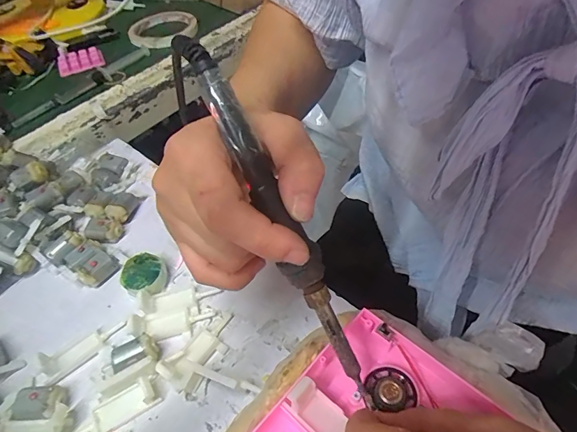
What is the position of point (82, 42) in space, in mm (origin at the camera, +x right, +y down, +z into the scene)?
(-301, -255, 580)

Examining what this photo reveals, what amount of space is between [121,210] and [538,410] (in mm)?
330

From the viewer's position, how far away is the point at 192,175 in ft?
0.588

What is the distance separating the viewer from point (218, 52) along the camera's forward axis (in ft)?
1.734

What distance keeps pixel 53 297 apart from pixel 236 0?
0.495 m

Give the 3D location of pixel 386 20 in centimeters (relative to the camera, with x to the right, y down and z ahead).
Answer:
(5.5, -11.0, 22.3)

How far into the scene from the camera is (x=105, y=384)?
249mm

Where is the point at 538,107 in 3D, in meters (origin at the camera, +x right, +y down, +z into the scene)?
(0.124, -0.054, 0.196)

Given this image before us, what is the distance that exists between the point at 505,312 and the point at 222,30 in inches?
19.65

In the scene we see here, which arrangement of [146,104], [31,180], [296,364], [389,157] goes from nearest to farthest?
[296,364] < [389,157] < [31,180] < [146,104]

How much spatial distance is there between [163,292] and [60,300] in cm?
8.8

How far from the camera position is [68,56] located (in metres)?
0.550

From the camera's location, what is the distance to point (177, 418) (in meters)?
0.250

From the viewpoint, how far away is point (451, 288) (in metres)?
0.261

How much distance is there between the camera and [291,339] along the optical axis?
0.904 ft

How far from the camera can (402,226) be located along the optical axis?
339mm

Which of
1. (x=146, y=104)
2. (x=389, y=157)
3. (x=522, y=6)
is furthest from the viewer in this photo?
(x=146, y=104)

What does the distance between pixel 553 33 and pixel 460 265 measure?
13.4cm

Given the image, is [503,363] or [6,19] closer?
[503,363]

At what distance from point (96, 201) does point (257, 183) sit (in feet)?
0.745

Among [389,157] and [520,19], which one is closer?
[520,19]

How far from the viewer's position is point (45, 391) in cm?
25.2
